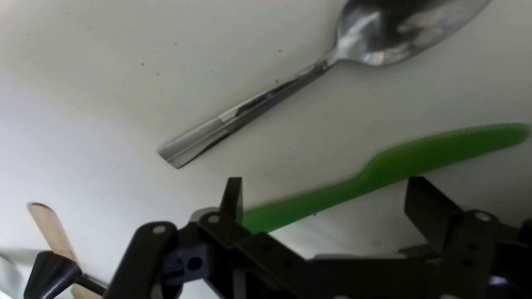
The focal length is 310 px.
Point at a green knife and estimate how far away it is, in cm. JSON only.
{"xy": [390, 166], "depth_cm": 15.7}
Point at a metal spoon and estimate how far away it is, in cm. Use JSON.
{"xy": [382, 37], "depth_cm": 11.6}
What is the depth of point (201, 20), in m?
0.124
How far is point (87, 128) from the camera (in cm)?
16.1
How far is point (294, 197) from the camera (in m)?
0.184
